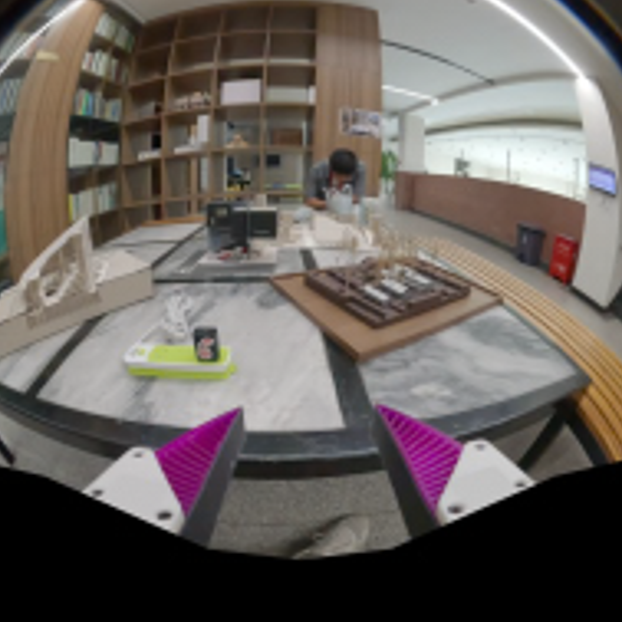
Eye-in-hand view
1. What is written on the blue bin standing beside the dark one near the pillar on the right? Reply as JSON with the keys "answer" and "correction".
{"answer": null, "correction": "The bin beside the dark one is red, not blue, and any writing on it is too blurry to read."}
2. How far off is the spot at pixel [297, 445] from pixel [340, 324]? Use a full sentence.
The distance separating pixel [340, 324] and the spot at pixel [297, 445] is roughly 328 mm.
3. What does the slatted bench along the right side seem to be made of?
Wood
4. quick check: pixel [195, 153] or the spot at pixel [297, 445] closer to cam? Use a full sentence.
In the comparison between pixel [195, 153] and the spot at pixel [297, 445], the closer to the camera is the spot at pixel [297, 445].
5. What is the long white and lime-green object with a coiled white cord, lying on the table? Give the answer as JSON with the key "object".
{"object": "power strip"}
